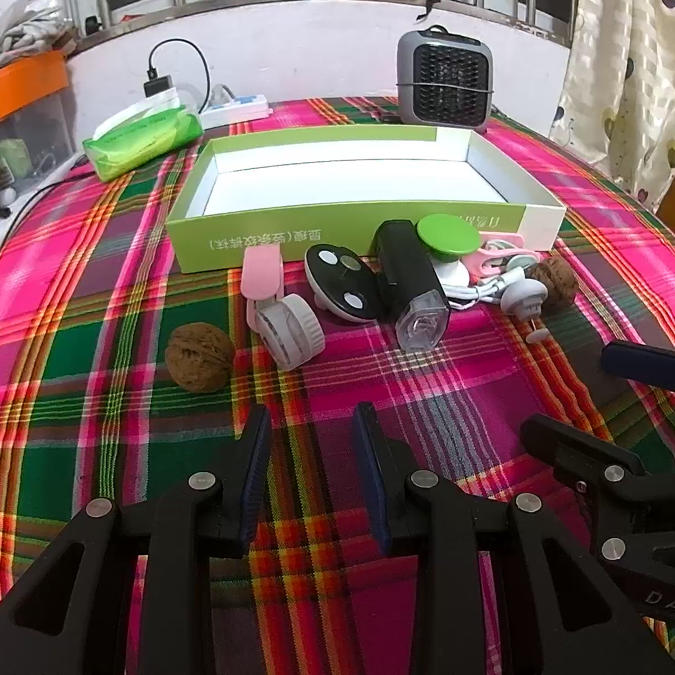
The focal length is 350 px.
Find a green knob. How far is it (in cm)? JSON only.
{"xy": [448, 235], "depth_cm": 15.6}
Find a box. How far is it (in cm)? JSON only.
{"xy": [355, 224], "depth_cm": 17.4}
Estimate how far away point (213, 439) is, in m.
0.125
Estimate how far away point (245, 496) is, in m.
0.074
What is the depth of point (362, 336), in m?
0.155
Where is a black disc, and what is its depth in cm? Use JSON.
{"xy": [343, 284], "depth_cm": 15.1}
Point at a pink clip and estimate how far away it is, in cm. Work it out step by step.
Location: (261, 275)
Endpoints: (240, 288), (283, 287)
Apparent span = √((283 - 240)² + (288 - 287)²) = 43 px
Real span ≈ 1.9 cm
Distance = focal length × real span / apparent span = 350 × 1.9 / 43 = 15.5 cm
